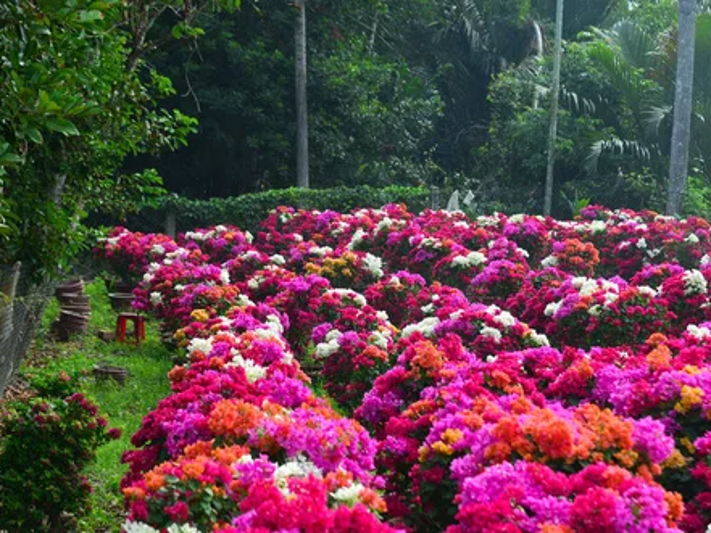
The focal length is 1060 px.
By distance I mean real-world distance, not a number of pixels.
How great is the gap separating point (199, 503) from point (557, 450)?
4.09ft

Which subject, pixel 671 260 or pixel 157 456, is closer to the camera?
pixel 157 456

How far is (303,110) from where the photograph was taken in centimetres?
2011

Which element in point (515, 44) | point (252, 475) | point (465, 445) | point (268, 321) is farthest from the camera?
point (515, 44)

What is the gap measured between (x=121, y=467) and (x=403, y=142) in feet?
57.1

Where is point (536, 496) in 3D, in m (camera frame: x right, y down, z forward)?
(0.56, 0.71, 3.26)

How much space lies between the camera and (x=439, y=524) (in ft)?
13.3

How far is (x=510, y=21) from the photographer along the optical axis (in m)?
28.1

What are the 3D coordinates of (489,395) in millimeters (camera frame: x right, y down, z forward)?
(581, 560, 4606)

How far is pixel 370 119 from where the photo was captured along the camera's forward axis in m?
21.8

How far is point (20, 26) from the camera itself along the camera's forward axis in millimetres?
3099

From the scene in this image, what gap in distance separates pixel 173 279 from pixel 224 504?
20.5 ft

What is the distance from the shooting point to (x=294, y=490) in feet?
9.90

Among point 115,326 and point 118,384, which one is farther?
point 115,326

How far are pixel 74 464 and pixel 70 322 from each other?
18.0ft

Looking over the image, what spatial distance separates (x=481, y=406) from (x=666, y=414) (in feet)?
2.67

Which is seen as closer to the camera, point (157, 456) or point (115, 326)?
point (157, 456)

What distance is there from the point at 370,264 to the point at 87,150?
3672mm

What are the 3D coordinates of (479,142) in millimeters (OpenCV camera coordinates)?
(3386, -3388, 28929)

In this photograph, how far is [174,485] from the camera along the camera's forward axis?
10.3ft

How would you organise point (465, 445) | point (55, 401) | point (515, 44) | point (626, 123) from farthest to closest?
point (515, 44) → point (626, 123) → point (55, 401) → point (465, 445)

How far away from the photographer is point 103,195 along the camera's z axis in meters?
8.18

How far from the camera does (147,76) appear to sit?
19010mm
